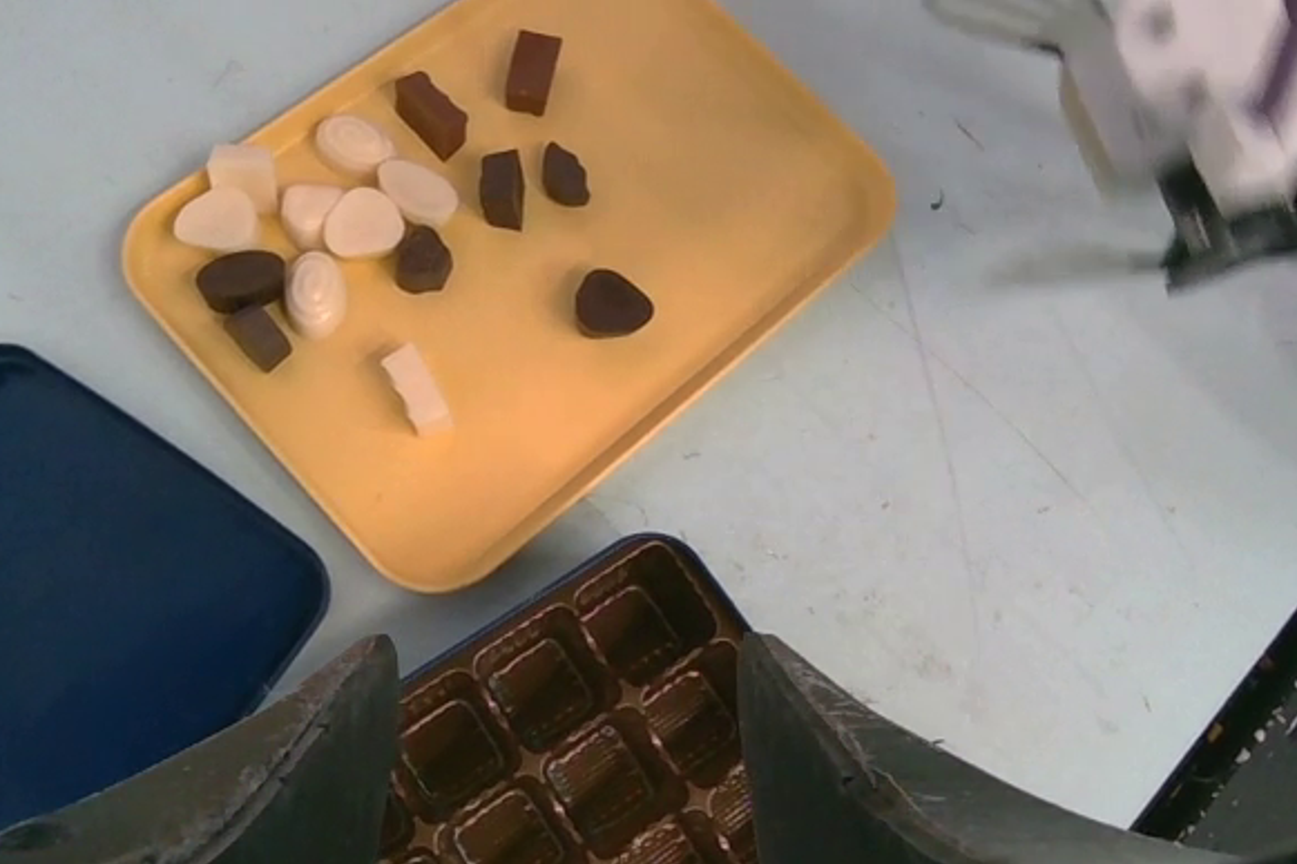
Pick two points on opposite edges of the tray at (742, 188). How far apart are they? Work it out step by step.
True span ~ 22.2 cm
Edge pixels: (363, 62), (671, 419)
Apparent span = sqrt((671 - 363)**2 + (419 - 62)**2) = 472 px
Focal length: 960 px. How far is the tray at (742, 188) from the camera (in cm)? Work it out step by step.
Distance from the camera = focal length * true span / apparent span = 960 * 22.2 / 472 = 45.2 cm
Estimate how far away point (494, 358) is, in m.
0.423
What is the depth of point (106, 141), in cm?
43.1
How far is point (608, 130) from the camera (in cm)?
45.9
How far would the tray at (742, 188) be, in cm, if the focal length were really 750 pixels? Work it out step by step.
Distance from the camera = focal length * true span / apparent span = 750 * 22.2 / 472 = 35.3 cm
